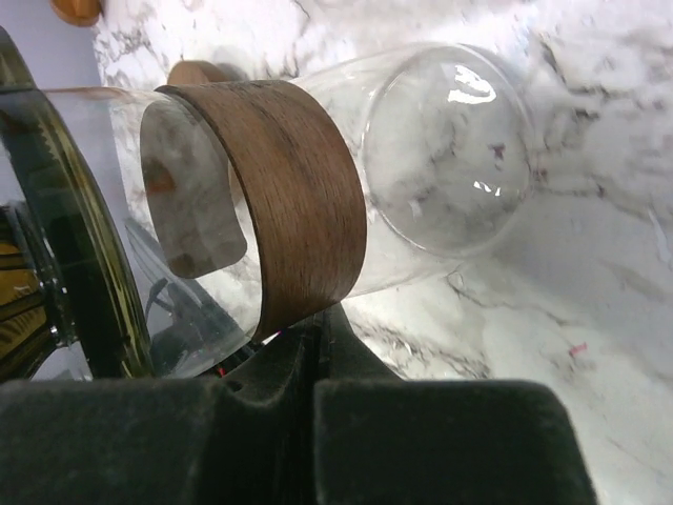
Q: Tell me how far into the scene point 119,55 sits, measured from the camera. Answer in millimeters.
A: approx. 417 millimeters
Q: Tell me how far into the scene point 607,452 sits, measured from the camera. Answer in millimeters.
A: approx. 152 millimeters
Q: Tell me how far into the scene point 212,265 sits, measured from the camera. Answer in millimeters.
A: approx. 86 millimeters
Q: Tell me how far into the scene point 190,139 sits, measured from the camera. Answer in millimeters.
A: approx. 85 millimeters
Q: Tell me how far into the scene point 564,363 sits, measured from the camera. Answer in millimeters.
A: approx. 155 millimeters
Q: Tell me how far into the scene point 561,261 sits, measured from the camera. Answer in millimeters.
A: approx. 144 millimeters
